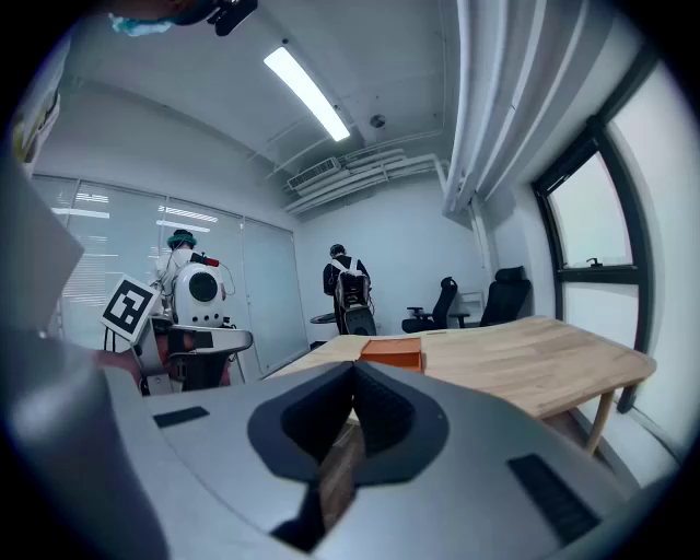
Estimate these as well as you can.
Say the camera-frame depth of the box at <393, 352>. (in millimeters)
approximately 598 mm

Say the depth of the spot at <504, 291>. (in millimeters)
approximately 1305 mm

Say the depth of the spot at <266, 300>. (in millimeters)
approximately 2345 mm

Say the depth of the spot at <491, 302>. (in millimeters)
approximately 1420 mm

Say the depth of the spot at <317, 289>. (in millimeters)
approximately 3017 mm

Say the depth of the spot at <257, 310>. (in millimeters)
approximately 2173 mm

